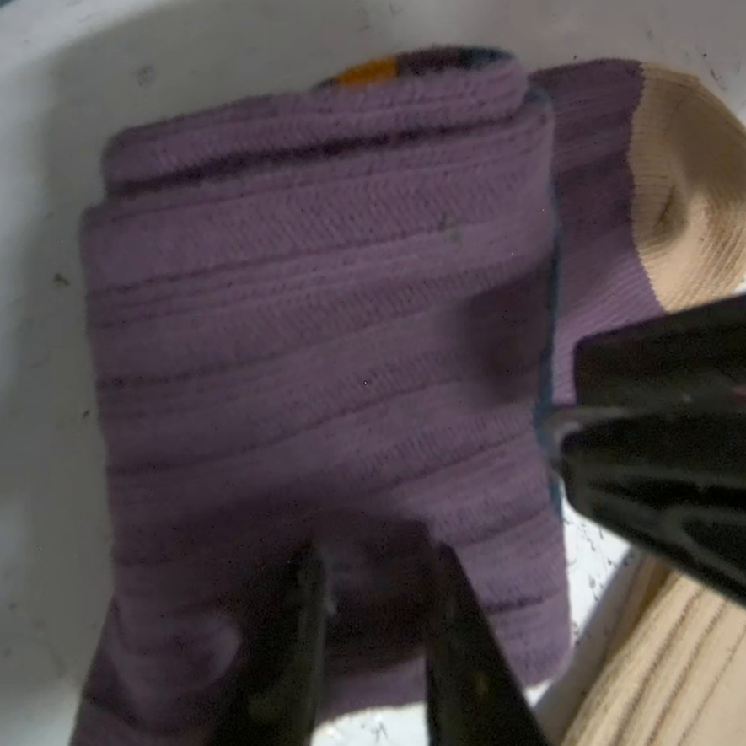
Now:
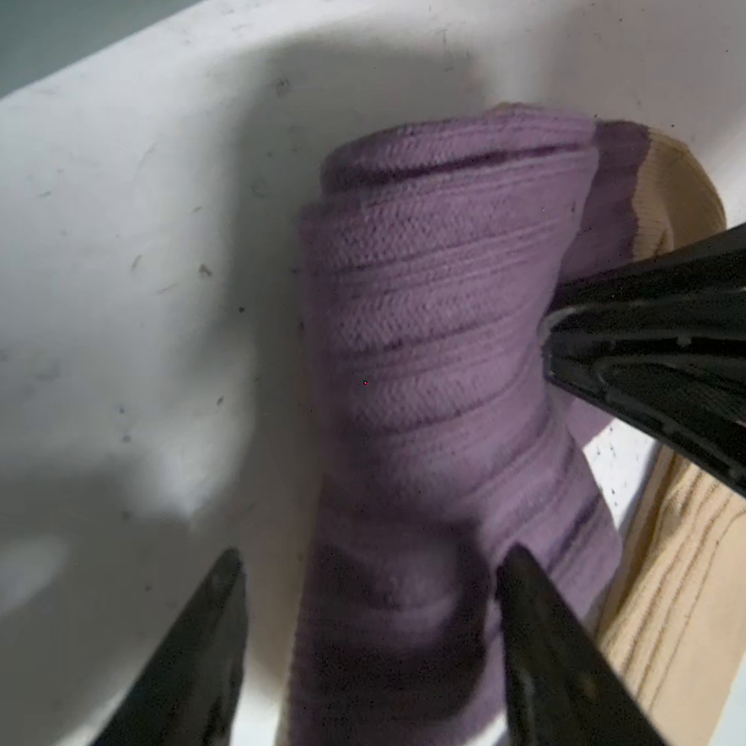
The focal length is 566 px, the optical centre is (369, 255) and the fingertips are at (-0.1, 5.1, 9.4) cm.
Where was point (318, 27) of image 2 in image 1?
[186, 3]
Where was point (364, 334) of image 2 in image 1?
[147, 360]
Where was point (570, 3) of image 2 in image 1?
out of view
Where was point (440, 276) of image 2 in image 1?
[259, 291]
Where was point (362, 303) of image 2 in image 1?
[141, 327]
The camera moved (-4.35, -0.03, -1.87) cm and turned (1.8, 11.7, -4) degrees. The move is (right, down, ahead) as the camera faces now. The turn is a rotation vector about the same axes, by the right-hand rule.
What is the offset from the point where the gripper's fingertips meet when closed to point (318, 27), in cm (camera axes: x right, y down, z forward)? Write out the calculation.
Match in image 1: (186, 3)
Lens distortion: small
Corrected for the turn = (186, 3) rotated by (-1.8, -11.7, 4) degrees = (71, -15)
Disparity in x = 71 - 318 = -247 px
Pixels from centre = 71 - 369 = -298 px
Depth = (focal length * move right - pixels from centre * move ahead) / disparity = (566 * (-4.35) - (-298) * (-1.87)) / (-247) = (-2462.1 - 557.26) / (-247) = -3019.36 / (-247) = 12.2 cm
Right of the camera ~ -1.1 cm
Down from the camera ~ -4.6 cm
From the fingertips = (right, down, depth) - fingertips = (-1.1, -4.6, 12.2) - (-0.1, 5.1, 9.4) = (-1.0, -9.7, 2.8) cm
If I closed now, would that point be between the fingertips? no
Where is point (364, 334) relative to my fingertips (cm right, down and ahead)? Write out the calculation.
Match in image 1: (147, 360)
Lens distortion: small
Corrected for the turn = (147, 360) rotated by (-1.8, -11.7, 4) degrees = (-11, 370)
Disparity in x = -11 - 364 = -375 px
Pixels from centre = -11 - 369 = -380 px
Depth = (focal length * move right - pixels from centre * move ahead) / disparity = (566 * (-4.35) - (-380) * (-1.87)) / (-375) = (-2462.1 - 710.6) / (-375) = -3172.7 / (-375) = 8.5 cm
Right of the camera = (x - centre x) * depth / focal length = (364 - 369) * 8.5 / 566 = -0.1 cm
Down from the camera = (y - centre y) * depth / focal length = (334 - 255) * 8.5 / 566 = 1.2 cm
From the fingertips = (right, down, depth) - fingertips = (-0.1, 1.2, 8.5) - (-0.1, 5.1, 9.4) = (0.0, -3.9, -0.9) cm
If I closed now, would that point be between the fingertips? no
